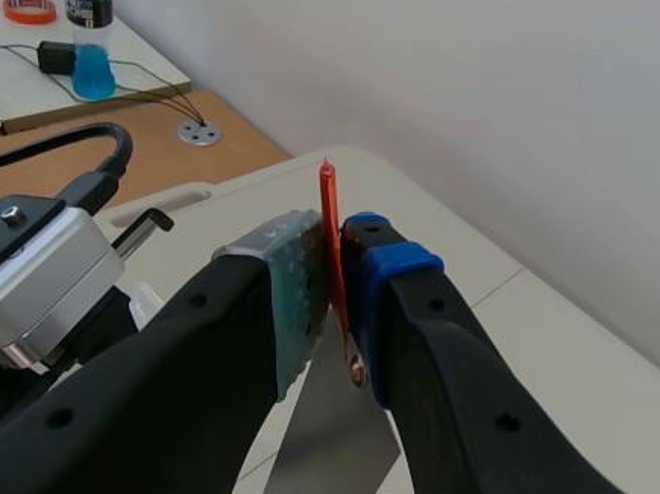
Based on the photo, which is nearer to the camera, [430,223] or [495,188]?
[430,223]

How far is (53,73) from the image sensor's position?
1087mm

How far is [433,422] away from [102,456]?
1.51 inches

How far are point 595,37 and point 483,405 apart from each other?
65.5 cm

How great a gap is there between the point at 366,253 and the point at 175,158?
3.113 feet

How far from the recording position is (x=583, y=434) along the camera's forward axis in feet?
1.63

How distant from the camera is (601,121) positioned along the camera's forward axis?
64.3 cm

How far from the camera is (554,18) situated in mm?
635

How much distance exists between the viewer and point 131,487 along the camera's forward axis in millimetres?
71

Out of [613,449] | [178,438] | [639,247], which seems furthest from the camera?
[639,247]

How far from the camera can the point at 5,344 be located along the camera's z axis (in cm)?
16.3

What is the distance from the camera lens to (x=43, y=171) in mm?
926

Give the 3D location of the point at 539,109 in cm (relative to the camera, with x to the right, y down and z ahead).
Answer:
(25.4, -16.7, 69.3)

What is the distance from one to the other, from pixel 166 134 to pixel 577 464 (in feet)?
3.48

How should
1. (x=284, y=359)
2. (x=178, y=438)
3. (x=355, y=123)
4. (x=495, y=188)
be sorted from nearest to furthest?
(x=178, y=438), (x=284, y=359), (x=495, y=188), (x=355, y=123)

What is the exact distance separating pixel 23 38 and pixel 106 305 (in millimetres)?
1127

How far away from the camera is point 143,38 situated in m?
1.27

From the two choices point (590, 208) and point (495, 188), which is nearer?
point (590, 208)

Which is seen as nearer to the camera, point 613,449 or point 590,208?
point 613,449

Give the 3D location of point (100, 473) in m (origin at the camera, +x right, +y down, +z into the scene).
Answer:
(-0.024, 0.024, 0.066)

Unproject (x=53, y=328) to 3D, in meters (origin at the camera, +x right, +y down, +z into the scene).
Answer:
(-0.075, 0.022, 0.172)

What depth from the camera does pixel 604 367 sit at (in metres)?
0.55

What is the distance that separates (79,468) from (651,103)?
670 millimetres
